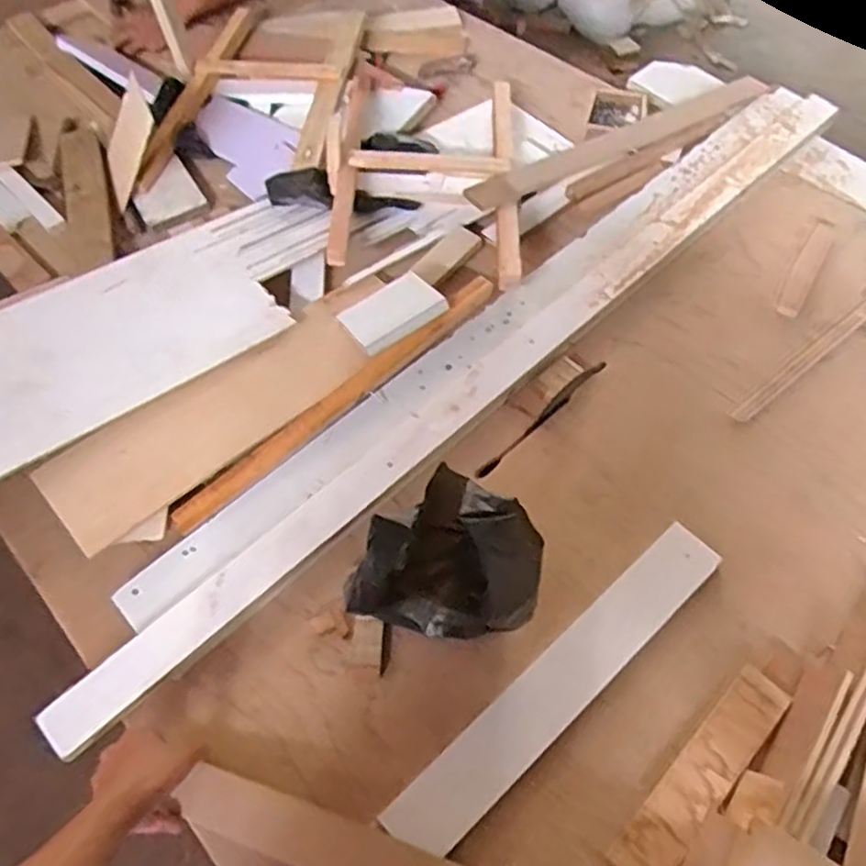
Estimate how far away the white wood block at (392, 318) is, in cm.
93.8
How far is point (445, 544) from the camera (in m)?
0.61
